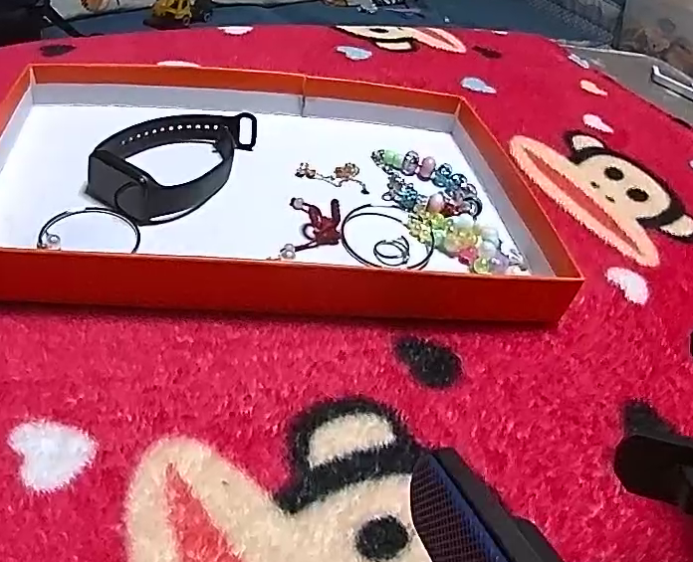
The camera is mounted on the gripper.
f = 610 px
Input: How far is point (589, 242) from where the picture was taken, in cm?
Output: I'd say 37.0 centimeters.
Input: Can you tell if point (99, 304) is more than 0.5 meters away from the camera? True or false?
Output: false
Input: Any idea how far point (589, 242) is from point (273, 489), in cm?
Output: approx 26.5 centimeters
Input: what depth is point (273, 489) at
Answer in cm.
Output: It's roughly 20.1 centimeters from the lens.
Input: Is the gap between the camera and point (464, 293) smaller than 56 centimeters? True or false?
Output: true
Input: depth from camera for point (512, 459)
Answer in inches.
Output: It's roughly 9.1 inches from the lens.
